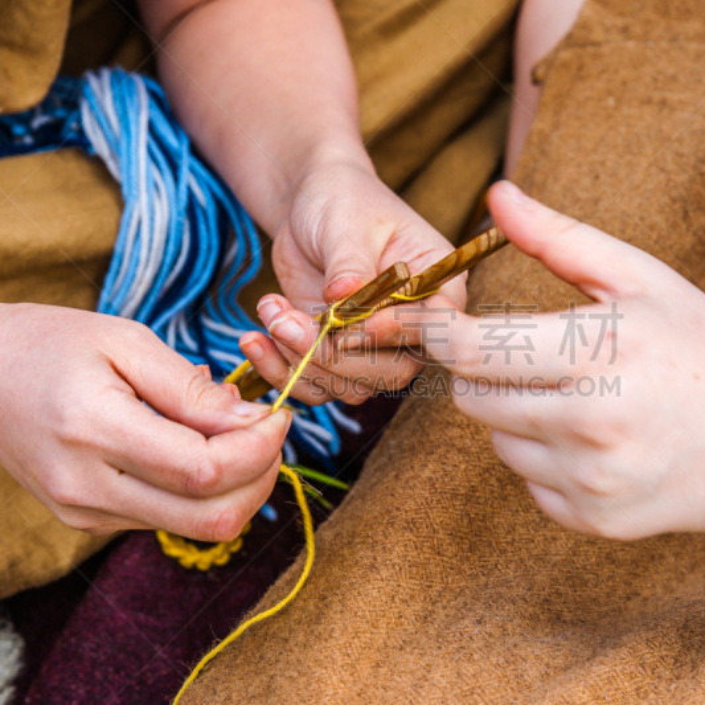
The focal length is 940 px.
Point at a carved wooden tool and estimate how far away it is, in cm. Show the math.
Position in the image: (397, 286)
Edges: (238, 384), (500, 230)
Size in pixels = sqrt((500 - 238)**2 + (384 - 230)**2) = 304 px
Physical size ~ 11.4 cm
Depth = focal length * physical size / size in pixels = 940 * 11.4 / 304 = 35.2 cm
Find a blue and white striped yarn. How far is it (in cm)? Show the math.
Position in the image: (162, 225)
Edges: (58, 80), (328, 463)
Size in pixels = sqrt((328 - 58)**2 + (463 - 80)**2) = 469 px
Physical size ~ 24.0 cm
Depth = focal length * physical size / size in pixels = 940 * 24.0 / 469 = 48.1 cm
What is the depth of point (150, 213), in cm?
46.4
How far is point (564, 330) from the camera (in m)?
0.320
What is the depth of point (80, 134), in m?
0.485
